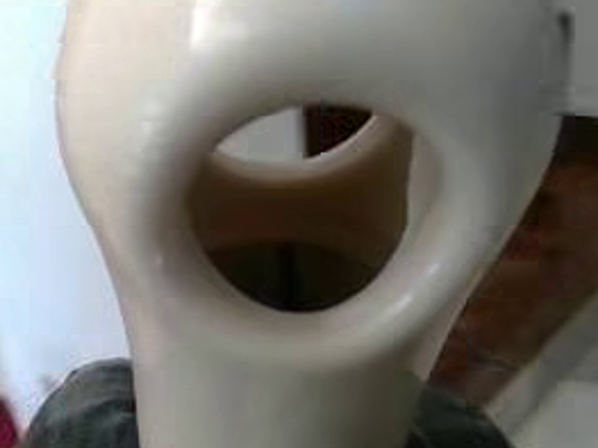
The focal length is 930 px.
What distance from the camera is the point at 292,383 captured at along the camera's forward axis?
0.060 meters

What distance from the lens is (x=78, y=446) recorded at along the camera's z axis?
0.066m

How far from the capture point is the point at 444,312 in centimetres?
6.4

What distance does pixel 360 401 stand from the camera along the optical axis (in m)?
0.062

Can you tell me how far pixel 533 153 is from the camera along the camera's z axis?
0.065 m
